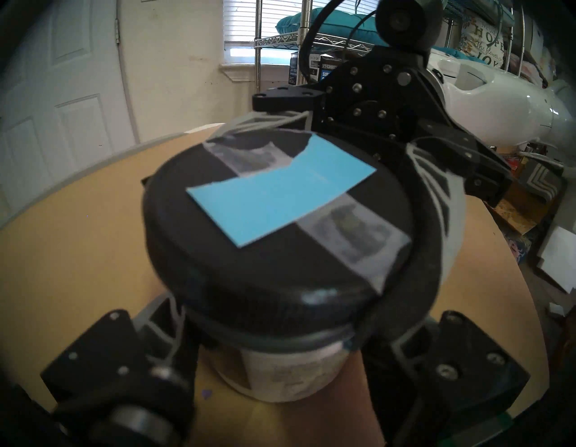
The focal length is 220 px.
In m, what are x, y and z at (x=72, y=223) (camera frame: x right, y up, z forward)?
(-0.186, -0.001, 0.158)

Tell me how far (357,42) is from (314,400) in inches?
29.71

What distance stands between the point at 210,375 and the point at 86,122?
1.186 m

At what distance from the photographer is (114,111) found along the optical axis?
795 millimetres

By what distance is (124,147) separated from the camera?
35.47 inches

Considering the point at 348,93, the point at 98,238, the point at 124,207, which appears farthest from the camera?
the point at 124,207

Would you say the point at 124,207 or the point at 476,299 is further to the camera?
the point at 124,207

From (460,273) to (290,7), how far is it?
1202 mm

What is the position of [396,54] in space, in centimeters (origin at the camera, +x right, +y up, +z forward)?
(5.7, 8.8, 10.0)

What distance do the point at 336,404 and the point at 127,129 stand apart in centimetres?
117.4

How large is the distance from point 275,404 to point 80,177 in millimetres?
299

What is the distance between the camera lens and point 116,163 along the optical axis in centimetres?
25.0

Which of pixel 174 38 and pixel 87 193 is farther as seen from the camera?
pixel 174 38

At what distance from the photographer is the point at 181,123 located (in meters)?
0.922

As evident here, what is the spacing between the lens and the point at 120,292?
11.7cm

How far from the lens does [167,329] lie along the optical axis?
70 millimetres

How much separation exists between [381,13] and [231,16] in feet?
3.536

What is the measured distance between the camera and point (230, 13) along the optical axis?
77.0 cm

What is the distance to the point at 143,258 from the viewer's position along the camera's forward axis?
14.0 cm

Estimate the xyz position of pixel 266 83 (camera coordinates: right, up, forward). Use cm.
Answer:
(-9.2, 61.4, 91.2)

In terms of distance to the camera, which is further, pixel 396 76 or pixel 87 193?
pixel 87 193

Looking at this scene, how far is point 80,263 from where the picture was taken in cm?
12.8

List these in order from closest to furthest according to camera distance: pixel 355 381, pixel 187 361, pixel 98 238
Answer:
1. pixel 187 361
2. pixel 355 381
3. pixel 98 238
